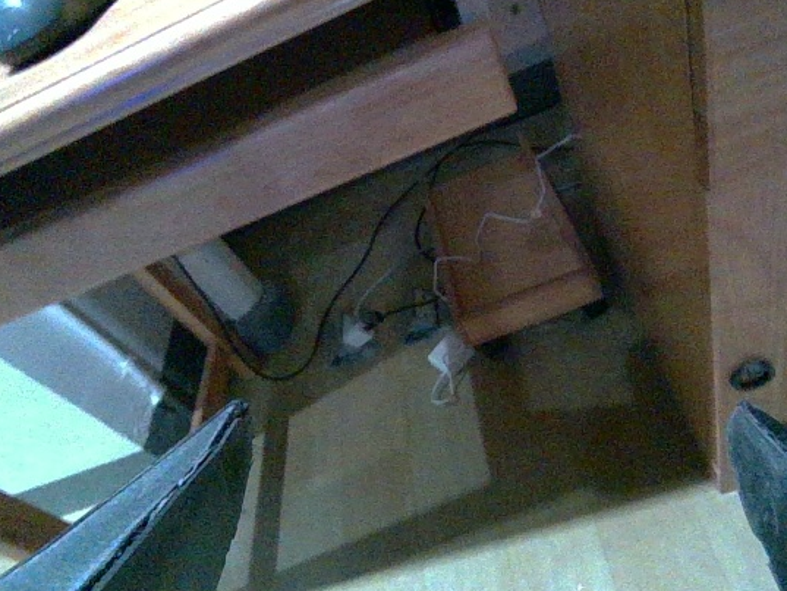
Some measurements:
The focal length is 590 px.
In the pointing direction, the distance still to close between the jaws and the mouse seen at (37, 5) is 27.6 centimetres.
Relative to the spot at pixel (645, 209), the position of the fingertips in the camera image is lower.
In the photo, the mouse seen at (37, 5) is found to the left of the gripper.
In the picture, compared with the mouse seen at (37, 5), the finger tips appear lower.
